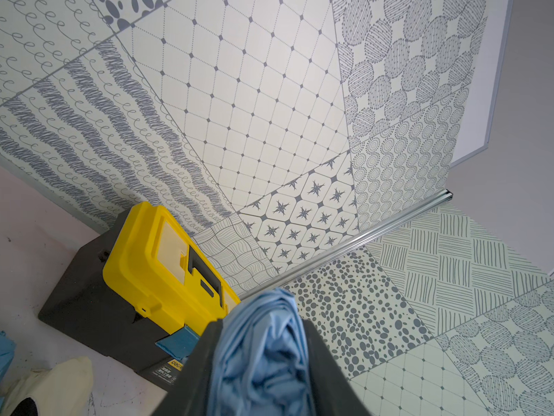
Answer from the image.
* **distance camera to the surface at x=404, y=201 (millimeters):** 868
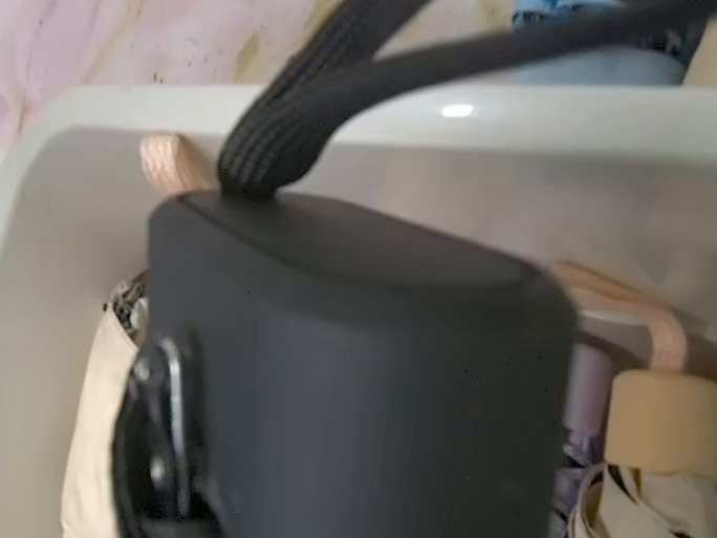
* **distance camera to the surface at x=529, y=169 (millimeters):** 128
